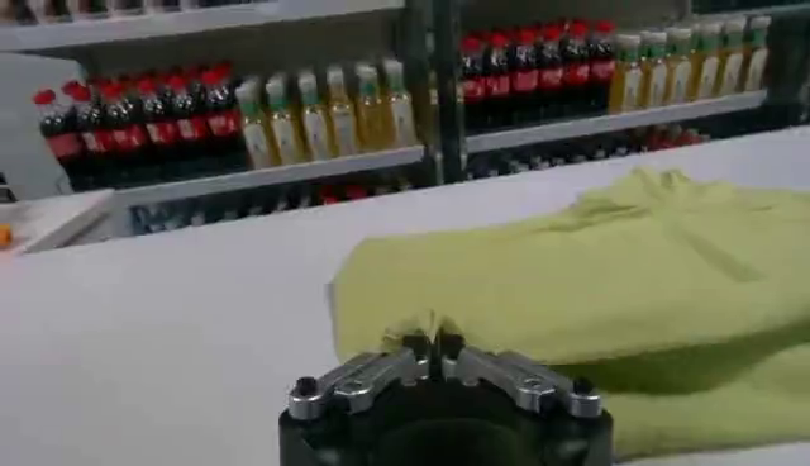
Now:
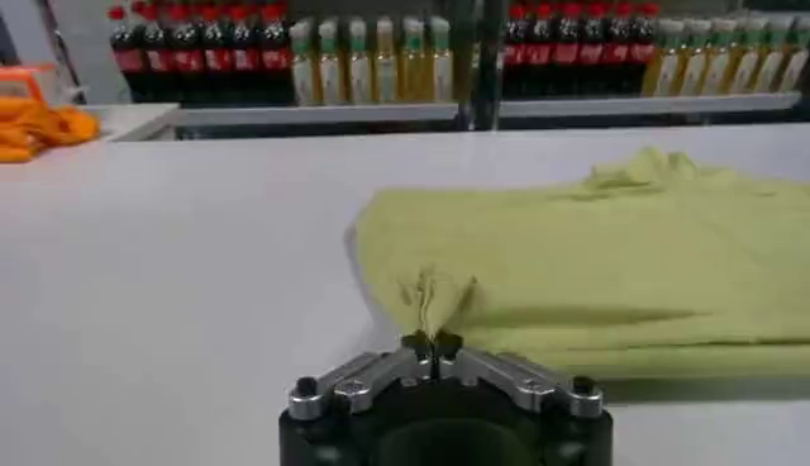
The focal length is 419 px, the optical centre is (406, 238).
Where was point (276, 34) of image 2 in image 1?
[221, 98]
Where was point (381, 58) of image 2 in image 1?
[336, 109]
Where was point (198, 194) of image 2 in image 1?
[107, 322]
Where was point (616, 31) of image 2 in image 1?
[575, 51]
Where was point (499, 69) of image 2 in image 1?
[460, 104]
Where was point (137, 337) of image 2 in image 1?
out of view
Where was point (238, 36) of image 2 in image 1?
[180, 105]
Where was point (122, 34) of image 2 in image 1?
[52, 119]
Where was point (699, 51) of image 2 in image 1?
[660, 61]
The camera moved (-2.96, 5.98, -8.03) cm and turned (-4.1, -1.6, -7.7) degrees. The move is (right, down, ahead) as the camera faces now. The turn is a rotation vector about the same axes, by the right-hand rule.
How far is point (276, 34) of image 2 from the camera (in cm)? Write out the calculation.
In image 1: (221, 98)
Lens distortion: small
Without the rotation = (221, 98) rotated by (4.1, 1.6, 7.7) degrees = (252, 42)
Parallax in x = 252 - 276 = -24 px
Pixels from centre = 252 - 406 = -154 px
Depth = (focal length * move right - pixels from centre * move ahead) / parallax = (419 * (-2.96) - (-154) * (-8.03)) / (-24) = (-1240.24 - 1236.62) / (-24) = -2476.86 / (-24) = 103.2 cm
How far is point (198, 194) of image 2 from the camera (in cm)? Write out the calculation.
In image 1: (107, 322)
Lens distortion: small
Without the rotation = (107, 322) rotated by (4.1, 1.6, 7.7) degrees = (120, 251)
Parallax in x = 120 - 198 = -78 px
Pixels from centre = 120 - 406 = -286 px
Depth = (focal length * move right - pixels from centre * move ahead) / parallax = (419 * (-2.96) - (-286) * (-8.03)) / (-78) = (-1240.24 - 2296.58) / (-78) = -3536.82 / (-78) = 45.3 cm
